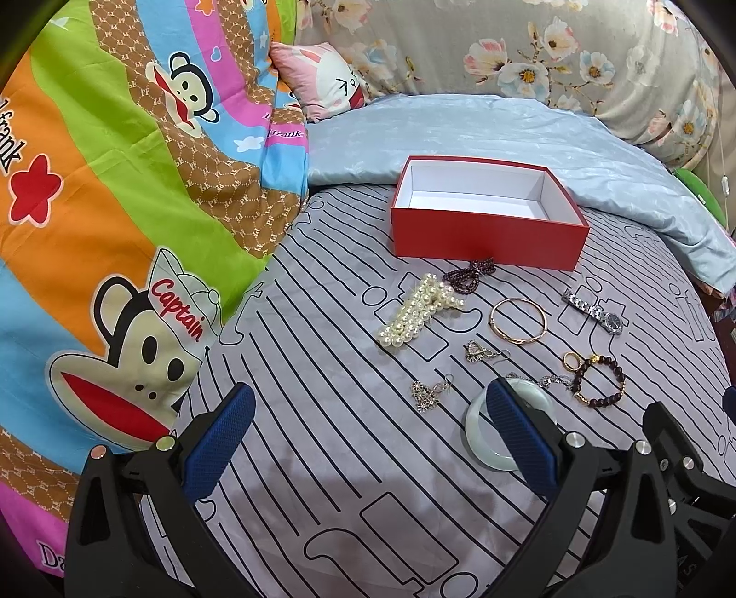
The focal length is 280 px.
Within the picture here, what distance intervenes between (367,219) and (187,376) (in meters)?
0.344

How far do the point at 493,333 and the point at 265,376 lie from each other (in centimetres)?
22.9

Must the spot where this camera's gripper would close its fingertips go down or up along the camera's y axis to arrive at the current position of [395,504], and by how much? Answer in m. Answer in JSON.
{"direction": "down", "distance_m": 0.114}

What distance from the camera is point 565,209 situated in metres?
0.289

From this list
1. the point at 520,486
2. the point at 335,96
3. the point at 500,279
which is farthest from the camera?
the point at 335,96

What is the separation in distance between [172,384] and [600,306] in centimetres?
47.4

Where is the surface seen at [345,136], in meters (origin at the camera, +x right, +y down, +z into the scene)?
(-0.067, -0.482, 0.744)

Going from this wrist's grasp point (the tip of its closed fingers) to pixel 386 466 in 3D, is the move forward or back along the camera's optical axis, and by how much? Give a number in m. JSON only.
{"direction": "forward", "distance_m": 0.057}

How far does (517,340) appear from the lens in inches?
9.31

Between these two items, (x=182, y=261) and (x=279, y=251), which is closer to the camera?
(x=182, y=261)

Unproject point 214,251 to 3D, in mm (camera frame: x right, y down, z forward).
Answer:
(-217, -66, 355)

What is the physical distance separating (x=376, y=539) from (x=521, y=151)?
2.177 ft

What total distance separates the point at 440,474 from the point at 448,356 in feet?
0.345

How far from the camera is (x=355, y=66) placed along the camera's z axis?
88.4cm

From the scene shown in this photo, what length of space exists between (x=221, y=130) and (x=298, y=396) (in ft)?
1.620

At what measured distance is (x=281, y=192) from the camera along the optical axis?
1.643 ft

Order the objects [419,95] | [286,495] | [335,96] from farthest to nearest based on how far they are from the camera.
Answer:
[419,95] → [335,96] → [286,495]

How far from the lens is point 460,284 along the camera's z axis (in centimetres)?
29.8

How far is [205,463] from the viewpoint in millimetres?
65

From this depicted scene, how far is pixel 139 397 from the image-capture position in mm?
208

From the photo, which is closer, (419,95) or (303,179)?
(303,179)

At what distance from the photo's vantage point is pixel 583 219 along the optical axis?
240 millimetres

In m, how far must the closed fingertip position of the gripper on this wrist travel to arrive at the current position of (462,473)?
0.123

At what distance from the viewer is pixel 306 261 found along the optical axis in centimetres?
39.2

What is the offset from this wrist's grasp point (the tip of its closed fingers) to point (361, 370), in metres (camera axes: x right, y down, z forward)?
(-0.006, 0.031, 0.123)

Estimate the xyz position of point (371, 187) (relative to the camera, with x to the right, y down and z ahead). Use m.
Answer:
(0.007, -0.213, 0.512)

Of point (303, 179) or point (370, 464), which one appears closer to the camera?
point (370, 464)
